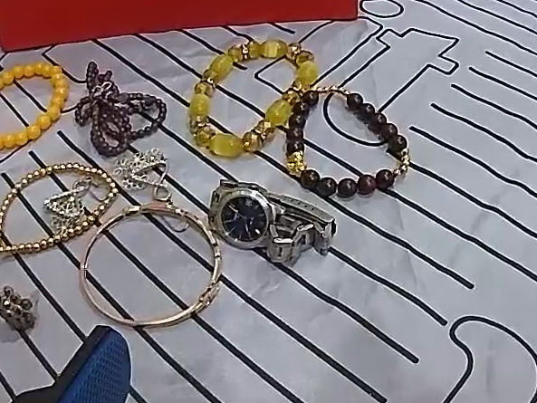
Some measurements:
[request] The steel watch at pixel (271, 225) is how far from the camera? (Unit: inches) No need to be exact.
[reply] 8 in
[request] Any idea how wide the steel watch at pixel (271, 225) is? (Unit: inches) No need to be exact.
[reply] 1 in
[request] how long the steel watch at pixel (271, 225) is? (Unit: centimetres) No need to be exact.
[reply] 5 cm
